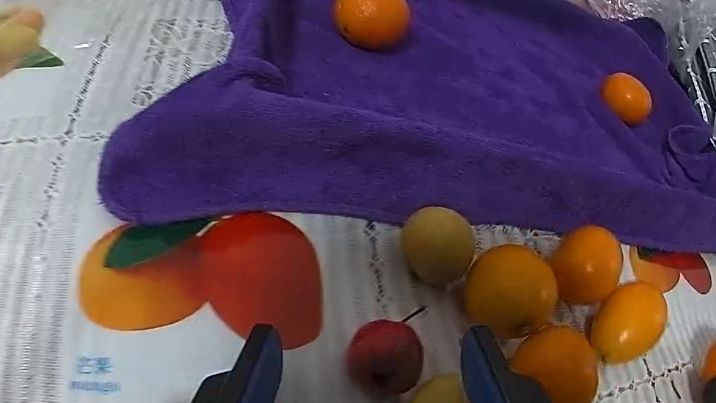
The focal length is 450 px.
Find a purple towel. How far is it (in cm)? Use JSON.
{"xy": [486, 117], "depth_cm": 23.1}
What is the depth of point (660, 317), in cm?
15.5
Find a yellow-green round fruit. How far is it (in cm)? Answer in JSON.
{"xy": [437, 239], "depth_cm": 15.2}
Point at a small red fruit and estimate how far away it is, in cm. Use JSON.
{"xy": [384, 355], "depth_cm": 12.5}
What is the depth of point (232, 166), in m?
0.145
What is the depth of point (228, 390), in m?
0.085
